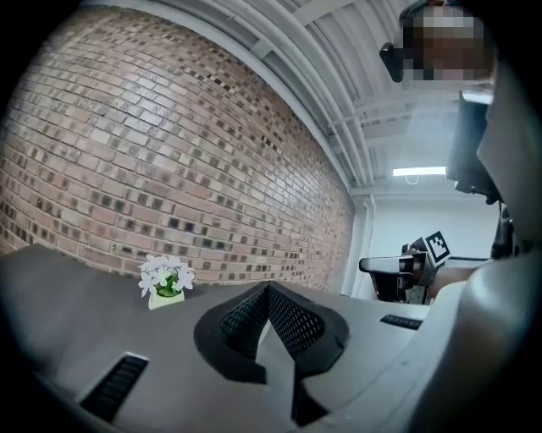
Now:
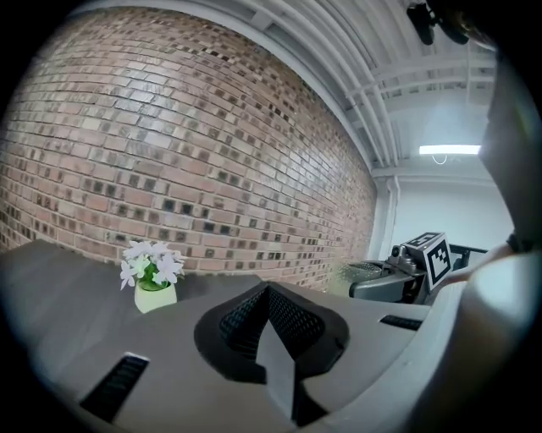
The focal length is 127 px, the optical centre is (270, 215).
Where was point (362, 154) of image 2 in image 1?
[341, 175]
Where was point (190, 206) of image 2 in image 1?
[193, 225]
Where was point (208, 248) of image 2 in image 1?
[206, 261]
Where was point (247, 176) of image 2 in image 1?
[240, 199]
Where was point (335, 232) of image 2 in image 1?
[315, 247]
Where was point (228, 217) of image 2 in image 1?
[223, 235]
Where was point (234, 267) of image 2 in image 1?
[226, 278]
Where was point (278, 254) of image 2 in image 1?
[264, 266]
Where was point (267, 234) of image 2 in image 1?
[255, 249]
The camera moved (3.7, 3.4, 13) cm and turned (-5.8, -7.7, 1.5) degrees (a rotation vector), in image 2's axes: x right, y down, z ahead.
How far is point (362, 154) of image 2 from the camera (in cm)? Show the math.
Match in image 1: (341, 175)
Lens distortion: too large to triangulate
Depth ≈ 166.2 cm
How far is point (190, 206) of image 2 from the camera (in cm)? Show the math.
Match in image 1: (193, 225)
Lens distortion: too large to triangulate
Depth ≈ 49.4 cm
